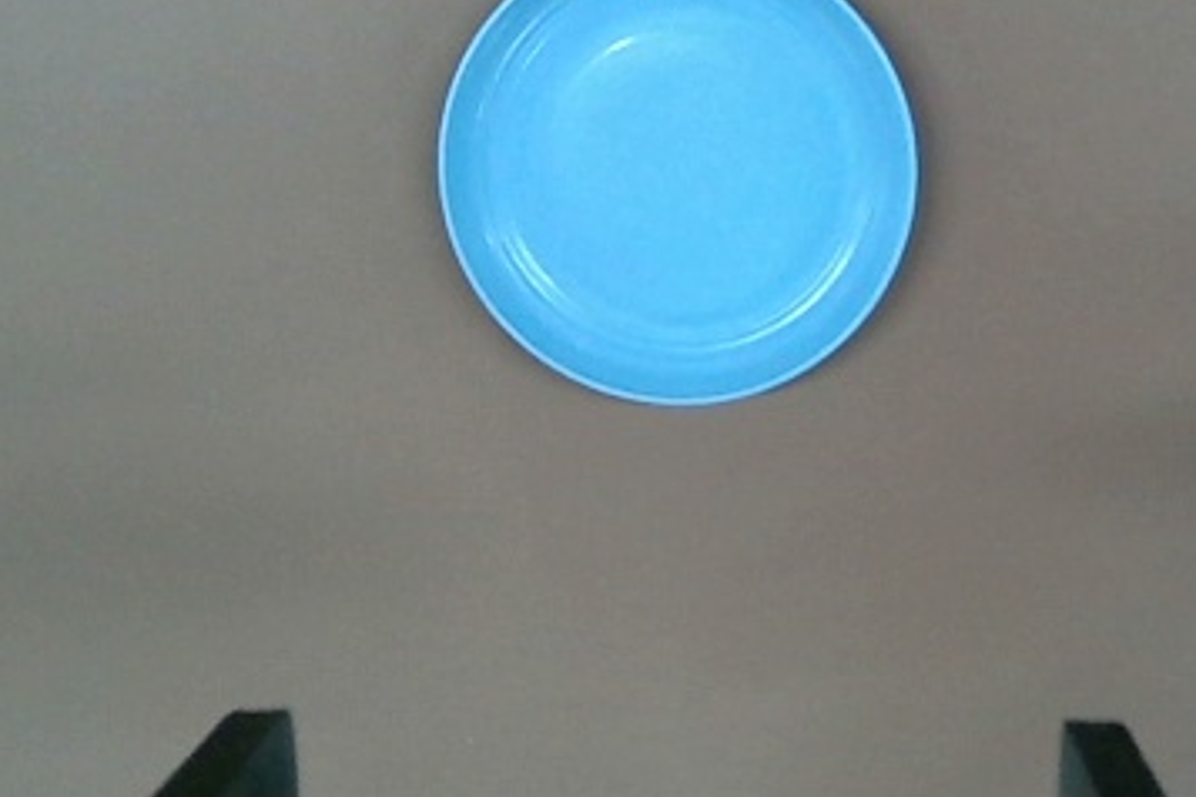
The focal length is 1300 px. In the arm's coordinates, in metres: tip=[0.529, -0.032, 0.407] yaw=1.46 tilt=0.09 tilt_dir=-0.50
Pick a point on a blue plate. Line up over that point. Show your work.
Blue plate: pixel (675, 132)
Spot straight below the gripper: (774, 229)
Error right in the picture ≈ -0.042 m
Error up in the picture ≈ 0.043 m
Picture right, in the arm's axes = (cos(yaw), sin(yaw)) = (cos(1.46), sin(1.46)) = (0.111, 0.994)
Picture up, in the arm's axes = (-sin(yaw), cos(yaw)) = (-0.994, 0.111)
Move = error right × picture right + error up × picture up = -0.042 × (0.111, 0.994) + 0.043 × (-0.994, 0.111) = (-0.047, -0.037) m
New position = tip + move = (0.529, -0.032) + (-0.047, -0.037) = (0.482, -0.069) m
Length of the move = √((-0.047)² + (-0.037)²) = 0.060 m
Lined up before moving (within 0.02 m)? 0.060 ≥ 0.02, so no
